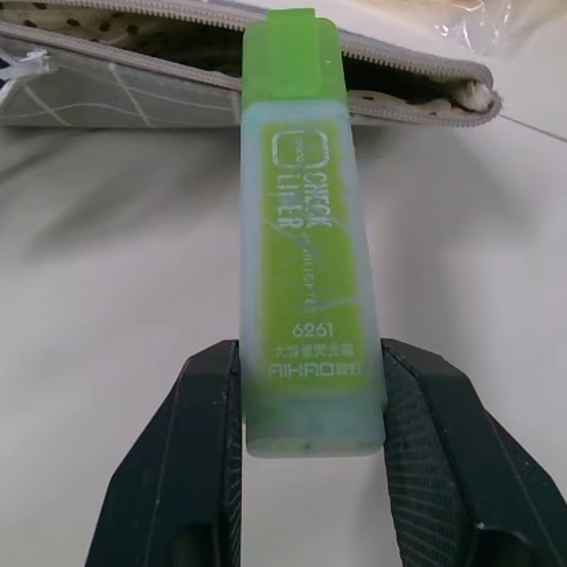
Width-wise, the highlighter at (302, 231) comes in at 2.2 cm.
The highlighter at (302, 231) appears at a camera distance of 9.6 cm.
